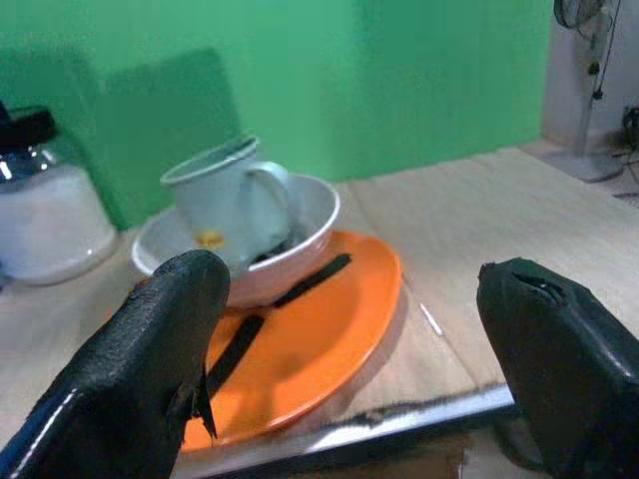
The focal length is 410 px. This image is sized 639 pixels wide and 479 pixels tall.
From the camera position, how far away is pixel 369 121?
1.581 feet

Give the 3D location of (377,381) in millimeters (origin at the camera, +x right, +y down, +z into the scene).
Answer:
(32, 84, 241)

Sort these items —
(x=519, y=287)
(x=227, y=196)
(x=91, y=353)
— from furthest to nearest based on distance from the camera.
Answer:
1. (x=227, y=196)
2. (x=519, y=287)
3. (x=91, y=353)

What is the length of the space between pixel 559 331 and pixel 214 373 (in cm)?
22.9

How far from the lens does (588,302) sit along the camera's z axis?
7.2cm

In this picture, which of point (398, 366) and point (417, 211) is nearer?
point (398, 366)

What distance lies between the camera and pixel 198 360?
82 mm

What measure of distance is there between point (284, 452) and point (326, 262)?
159 millimetres

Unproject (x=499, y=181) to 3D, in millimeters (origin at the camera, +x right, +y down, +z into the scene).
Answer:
(197, -66, 455)

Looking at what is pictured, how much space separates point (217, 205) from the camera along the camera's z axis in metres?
0.288

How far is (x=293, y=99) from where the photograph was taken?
0.457 meters

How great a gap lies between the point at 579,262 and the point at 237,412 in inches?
10.55

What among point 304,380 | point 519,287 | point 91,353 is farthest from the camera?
point 304,380

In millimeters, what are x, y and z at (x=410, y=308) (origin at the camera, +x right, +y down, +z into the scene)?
(62, 49, 291)

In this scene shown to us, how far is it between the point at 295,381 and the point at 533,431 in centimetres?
18.4

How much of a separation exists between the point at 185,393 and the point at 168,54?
0.429 meters

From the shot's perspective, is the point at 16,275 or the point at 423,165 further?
the point at 423,165

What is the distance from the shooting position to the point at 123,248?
0.458 metres

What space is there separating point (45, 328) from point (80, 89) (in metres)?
0.245

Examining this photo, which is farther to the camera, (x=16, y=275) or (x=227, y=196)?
(x=16, y=275)

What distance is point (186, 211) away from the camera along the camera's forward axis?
0.293m

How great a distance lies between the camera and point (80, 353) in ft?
0.204

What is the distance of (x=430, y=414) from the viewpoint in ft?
0.724
